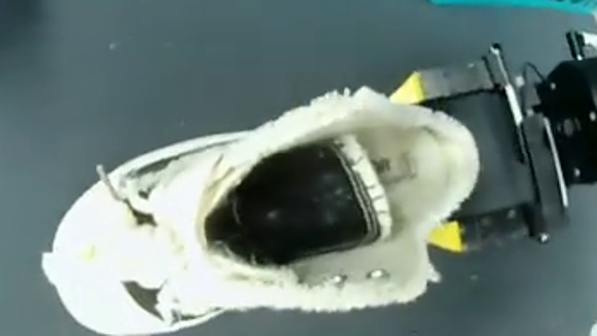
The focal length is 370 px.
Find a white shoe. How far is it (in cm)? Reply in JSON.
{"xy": [308, 212], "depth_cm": 15.9}
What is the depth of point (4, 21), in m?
0.194
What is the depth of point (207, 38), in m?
0.228
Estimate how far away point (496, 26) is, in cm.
29.4
